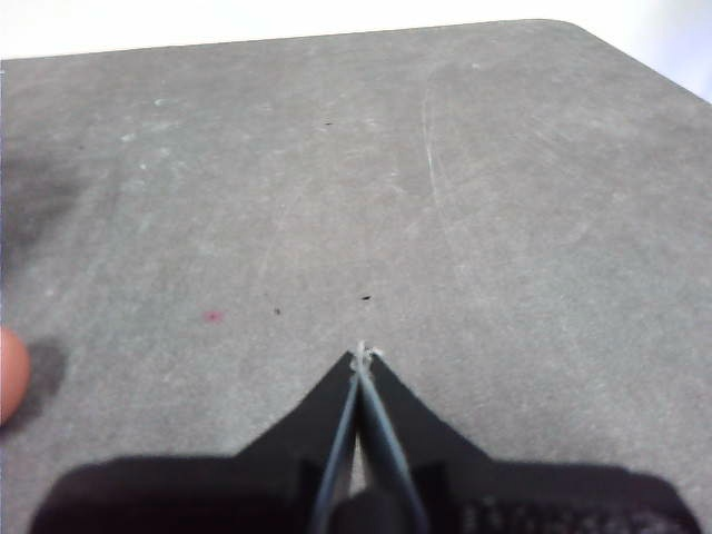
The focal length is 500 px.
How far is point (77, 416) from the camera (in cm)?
24.0
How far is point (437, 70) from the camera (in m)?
0.577
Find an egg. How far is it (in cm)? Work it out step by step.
Pixel: (13, 353)
Endpoints: (15, 334), (15, 411)
Apparent size = 411 - 334 = 77 px
True size ≈ 3.7 cm
Distance = focal length * true size / apparent size = 500 * 3.7 / 77 = 24.0 cm
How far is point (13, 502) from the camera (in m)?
0.208
